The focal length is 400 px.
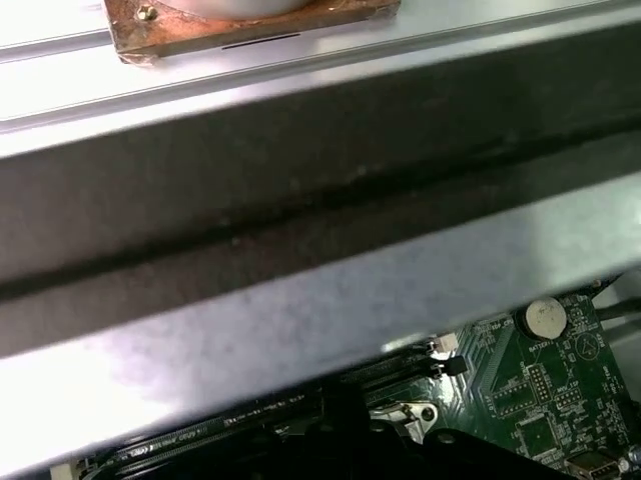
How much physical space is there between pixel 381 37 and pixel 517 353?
181 mm

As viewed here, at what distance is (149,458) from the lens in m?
0.153

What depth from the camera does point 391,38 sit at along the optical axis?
8.81 inches

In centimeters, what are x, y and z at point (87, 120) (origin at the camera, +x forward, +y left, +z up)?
(19.8, 11.6, 6.2)

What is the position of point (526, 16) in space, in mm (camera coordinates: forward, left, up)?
(234, -124, 136)

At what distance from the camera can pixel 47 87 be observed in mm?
198

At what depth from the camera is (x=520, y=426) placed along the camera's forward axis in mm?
174

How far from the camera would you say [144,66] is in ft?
0.674

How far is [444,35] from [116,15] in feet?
0.582

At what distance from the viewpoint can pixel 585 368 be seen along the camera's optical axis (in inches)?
7.20

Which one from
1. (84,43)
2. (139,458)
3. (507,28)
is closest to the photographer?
(139,458)

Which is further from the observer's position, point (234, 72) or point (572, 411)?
point (234, 72)

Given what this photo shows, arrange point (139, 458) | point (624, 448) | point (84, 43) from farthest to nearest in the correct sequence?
point (84, 43), point (624, 448), point (139, 458)

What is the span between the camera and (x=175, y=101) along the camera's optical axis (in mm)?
204

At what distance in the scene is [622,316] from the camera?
0.677ft

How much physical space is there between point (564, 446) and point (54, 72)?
0.303 metres

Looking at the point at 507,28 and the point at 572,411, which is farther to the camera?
the point at 507,28

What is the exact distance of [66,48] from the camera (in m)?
0.203

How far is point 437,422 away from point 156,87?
21.1cm

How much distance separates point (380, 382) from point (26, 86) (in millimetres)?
223

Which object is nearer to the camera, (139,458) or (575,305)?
(139,458)

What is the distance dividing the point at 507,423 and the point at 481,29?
213 mm

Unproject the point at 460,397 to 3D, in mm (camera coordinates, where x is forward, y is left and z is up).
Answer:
(173, -62, -67)
